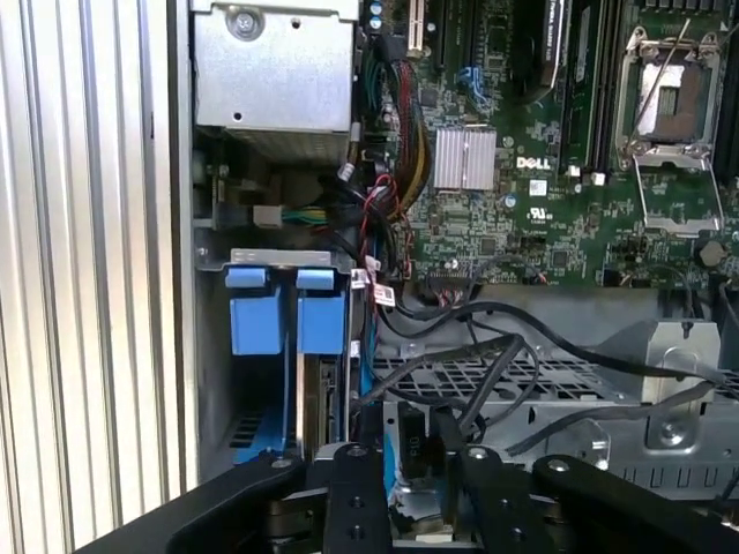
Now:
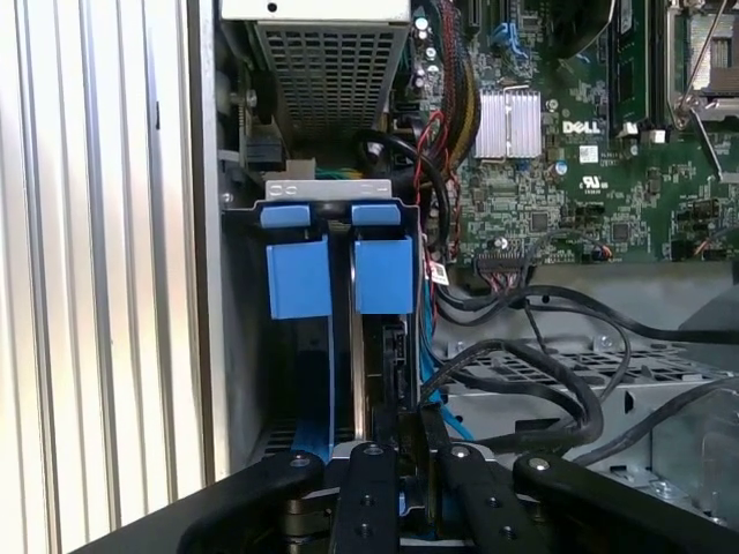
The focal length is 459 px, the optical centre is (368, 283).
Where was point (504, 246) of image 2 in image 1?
[454, 266]
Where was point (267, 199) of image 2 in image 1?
[232, 262]
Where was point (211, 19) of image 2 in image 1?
[188, 125]
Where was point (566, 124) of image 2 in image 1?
[520, 159]
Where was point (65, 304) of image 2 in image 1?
[70, 295]
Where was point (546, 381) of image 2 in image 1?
[470, 391]
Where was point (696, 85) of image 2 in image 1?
[642, 131]
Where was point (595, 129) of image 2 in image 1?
[545, 166]
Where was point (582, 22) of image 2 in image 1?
[532, 82]
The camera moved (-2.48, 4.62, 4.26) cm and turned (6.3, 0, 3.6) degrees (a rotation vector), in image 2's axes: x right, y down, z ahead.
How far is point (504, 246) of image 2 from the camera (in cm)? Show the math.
In image 1: (454, 266)
Lens distortion: small
With the camera's turn undone = (454, 266) rotated by (-6.3, 0, -3.6) degrees = (454, 311)
Shift in y = 311 − 246 = 65 px
Pixels from centre = 311 − 283 = 28 px
Depth = (focal length × move down − pixels from centre × move ahead) ÷ shift = (459 × 4.62 − 28 × 4.26) ÷ 65 = (2120.58 − 119.28) ÷ 65 = 2001.3 ÷ 65 = 30.8 cm
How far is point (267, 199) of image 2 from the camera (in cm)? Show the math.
In image 1: (232, 262)
Lens distortion: small
With the camera's turn undone = (232, 262) rotated by (-6.3, 0, -3.6) degrees = (232, 321)
Shift in y = 321 − 199 = 122 px
Pixels from centre = 321 − 283 = 38 px
Depth = (focal length × move down − pixels from centre × move ahead) ÷ shift = (459 × 4.62 − 38 × 4.26) ÷ 122 = (2120.58 − 161.88) ÷ 122 = 1958.7 ÷ 122 = 16.1 cm
